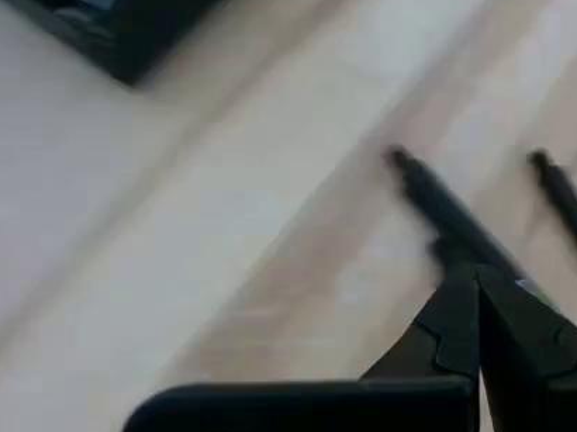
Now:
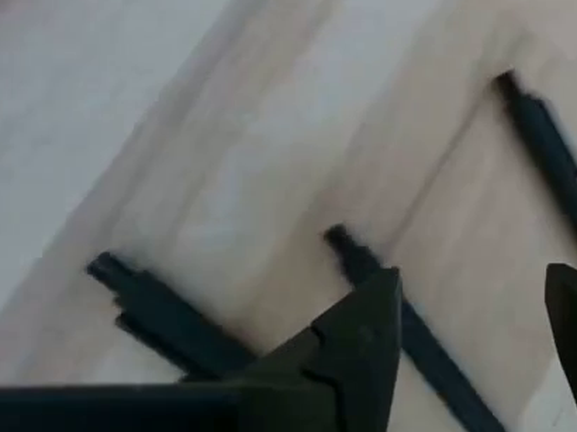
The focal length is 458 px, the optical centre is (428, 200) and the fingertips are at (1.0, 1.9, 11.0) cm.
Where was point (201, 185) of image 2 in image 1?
[453, 114]
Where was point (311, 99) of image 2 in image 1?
[519, 71]
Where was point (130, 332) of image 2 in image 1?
[404, 198]
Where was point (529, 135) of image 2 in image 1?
out of view
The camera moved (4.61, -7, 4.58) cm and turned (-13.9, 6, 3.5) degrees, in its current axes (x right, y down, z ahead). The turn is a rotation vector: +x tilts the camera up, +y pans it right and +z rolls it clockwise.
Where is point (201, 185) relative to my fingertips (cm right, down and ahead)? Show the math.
Match in image 1: (453, 114)
Lens distortion: small
With the camera's turn undone = (453, 114) rotated by (13.9, -6, -3.5) degrees = (396, -9)
Parallax in x = 396 - 201 = 195 px
Pixels from centre = 396 - 428 = -32 px
Depth = (focal length * move right - pixels from centre * move ahead) / parallax = (458 * 4.61 - (-32) * 4.58) / 195 = (2111.38 - (-146.56)) / 195 = 2257.94 / 195 = 11.6 cm
Right of the camera = (x - centre x) * depth / focal length = (201 - 428) * 11.6 / 458 = -5.7 cm
Down from the camera = (y - centre y) * depth / focal length = (185 - 200) * 11.6 / 458 = -0.4 cm
Offset = (right, down, depth) - fingertips = (-5.7, -0.4, 11.6) - (1.0, 1.9, 11.0) = (-6.7, -2.3, 0.6) cm
Between the fingers? no
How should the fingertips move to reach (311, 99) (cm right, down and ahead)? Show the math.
Match in image 1: (519, 71)
Lens distortion: small
With the camera's turn undone = (519, 71) rotated by (13.9, -6, -3.5) degrees = (464, -62)
Parallax in y = -62 - 99 = -161 px
Pixels from centre = -62 - 200 = -262 px
Depth = (focal length * move down - pixels from centre * move ahead) / parallax = (458 * (-7) - (-262) * 4.58) / (-161) = (-3206 - (-1199.96)) / (-161) = -2006.04 / (-161) = 12.5 cm
Right of the camera = (x - centre x) * depth / focal length = (311 - 428) * 12.5 / 458 = -3.2 cm
Down from the camera = (y - centre y) * depth / focal length = (99 - 200) * 12.5 / 458 = -2.8 cm
Offset = (right, down, depth) - fingertips = (-3.2, -2.8, 12.5) - (1.0, 1.9, 11.0) = (-4.2, -4.7, 1.5) cm
Between the fingers? no
